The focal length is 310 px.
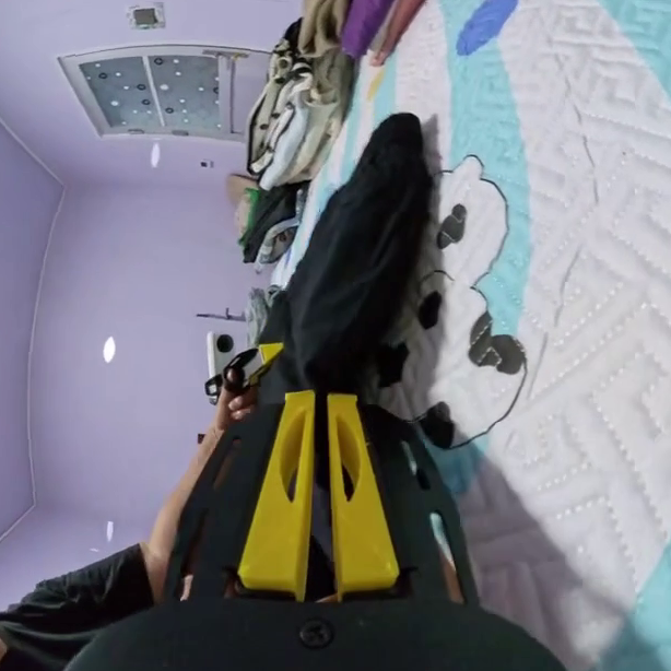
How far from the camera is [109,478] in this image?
2.45 metres

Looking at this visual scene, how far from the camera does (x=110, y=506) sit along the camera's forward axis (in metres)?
2.41

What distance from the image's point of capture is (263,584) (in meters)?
0.05

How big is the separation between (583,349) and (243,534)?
11.9cm

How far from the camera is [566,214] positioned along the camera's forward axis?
0.10m

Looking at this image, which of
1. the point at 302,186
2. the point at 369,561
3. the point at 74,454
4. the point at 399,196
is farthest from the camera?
the point at 74,454

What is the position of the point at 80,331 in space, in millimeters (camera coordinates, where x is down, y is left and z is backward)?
(-162, 2550, -2498)

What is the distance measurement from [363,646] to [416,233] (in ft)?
0.75

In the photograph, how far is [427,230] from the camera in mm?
214

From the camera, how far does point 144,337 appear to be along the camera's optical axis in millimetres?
2675

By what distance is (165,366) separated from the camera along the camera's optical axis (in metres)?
2.71

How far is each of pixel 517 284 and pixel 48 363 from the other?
12.447 feet

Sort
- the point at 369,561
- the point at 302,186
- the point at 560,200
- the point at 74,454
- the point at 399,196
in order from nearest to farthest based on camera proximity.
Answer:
the point at 369,561 < the point at 560,200 < the point at 399,196 < the point at 302,186 < the point at 74,454

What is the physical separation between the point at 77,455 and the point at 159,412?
1118 mm

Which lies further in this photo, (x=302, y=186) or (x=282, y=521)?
(x=302, y=186)

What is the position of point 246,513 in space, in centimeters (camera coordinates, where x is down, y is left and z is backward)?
(4.3, 2.2, -6.5)

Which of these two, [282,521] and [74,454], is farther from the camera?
[74,454]

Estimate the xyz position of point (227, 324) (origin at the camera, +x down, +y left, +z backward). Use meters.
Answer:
(-0.133, 1.028, -2.880)

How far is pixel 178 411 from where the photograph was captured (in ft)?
8.89

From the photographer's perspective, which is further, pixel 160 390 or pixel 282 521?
pixel 160 390

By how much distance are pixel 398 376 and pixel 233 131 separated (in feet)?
8.14

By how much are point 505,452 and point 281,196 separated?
0.82 meters

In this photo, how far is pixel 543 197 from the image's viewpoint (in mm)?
116
